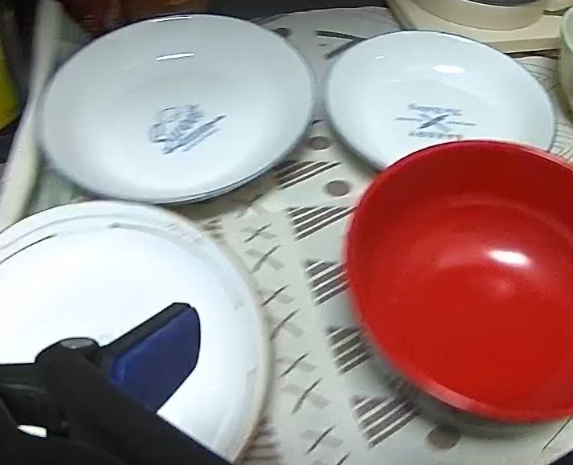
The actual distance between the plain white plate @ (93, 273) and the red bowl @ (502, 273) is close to 24.9cm.
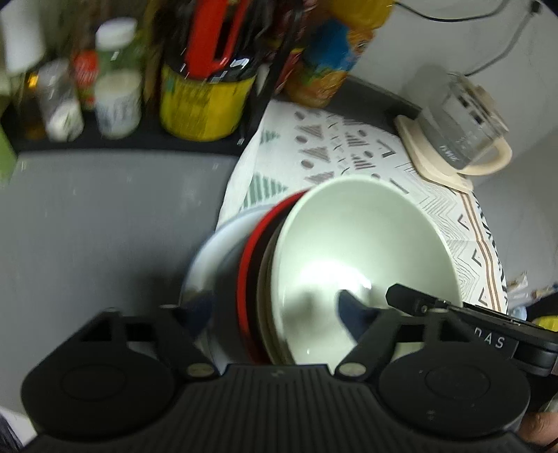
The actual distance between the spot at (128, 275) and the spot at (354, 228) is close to 20.4cm.
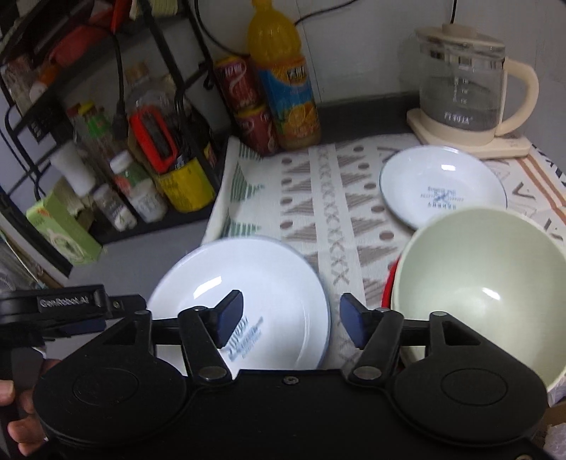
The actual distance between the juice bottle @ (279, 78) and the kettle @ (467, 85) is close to 28.4cm.
